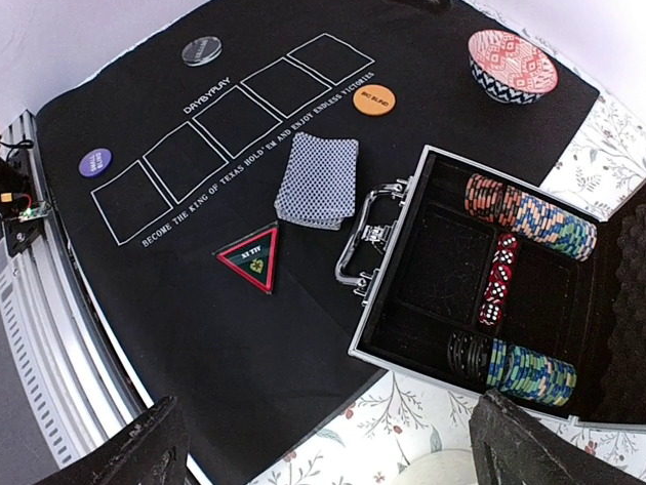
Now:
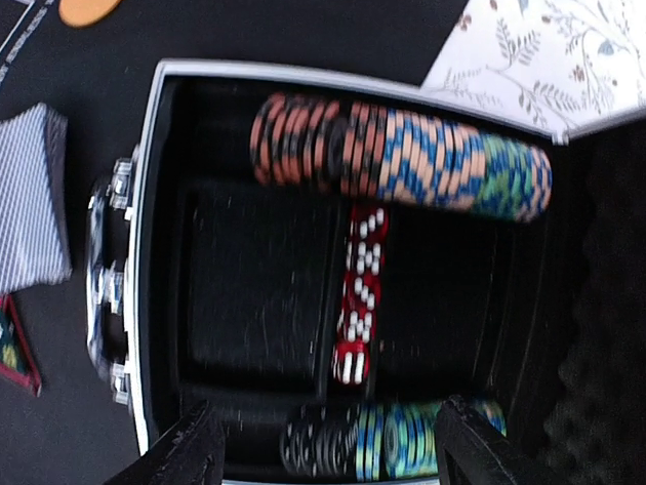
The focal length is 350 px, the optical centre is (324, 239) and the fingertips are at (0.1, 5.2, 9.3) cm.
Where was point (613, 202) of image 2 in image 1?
[635, 250]
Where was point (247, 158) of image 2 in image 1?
[461, 195]
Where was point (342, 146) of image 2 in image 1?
[503, 198]
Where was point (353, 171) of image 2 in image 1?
[506, 209]
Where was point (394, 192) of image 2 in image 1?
[522, 224]
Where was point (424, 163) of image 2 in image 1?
[536, 212]
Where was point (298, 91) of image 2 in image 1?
[485, 175]
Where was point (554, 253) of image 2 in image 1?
[599, 272]
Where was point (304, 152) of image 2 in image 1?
[488, 196]
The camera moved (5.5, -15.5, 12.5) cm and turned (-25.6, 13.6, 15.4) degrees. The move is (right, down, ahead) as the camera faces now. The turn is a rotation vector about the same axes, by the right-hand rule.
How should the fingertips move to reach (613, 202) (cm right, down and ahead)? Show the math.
In image 1: (635, 250)
Lens distortion: too large to triangulate
Estimated depth ~ 12.9 cm
Right of the camera ~ 14.0 cm
Down from the camera ~ -1.8 cm
From the fingertips = (right, down, depth) - fingertips = (14.0, -1.8, 12.9) - (0.1, 5.2, 9.3) = (13.9, -7.0, 3.6) cm
Between the fingers? no
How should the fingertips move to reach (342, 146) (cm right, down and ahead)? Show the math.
In image 1: (503, 198)
Lens distortion: too large to triangulate
Estimated depth ~ 13.2 cm
Right of the camera = (x - centre x) * depth / focal length = (342 - 324) * 13.2 / 350 = 0.7 cm
Down from the camera = (y - centre y) * depth / focal length = (146 - 239) * 13.2 / 350 = -3.5 cm
From the fingertips = (right, down, depth) - fingertips = (0.7, -3.5, 13.2) - (0.1, 5.2, 9.3) = (0.6, -8.7, 3.9) cm
Between the fingers? no
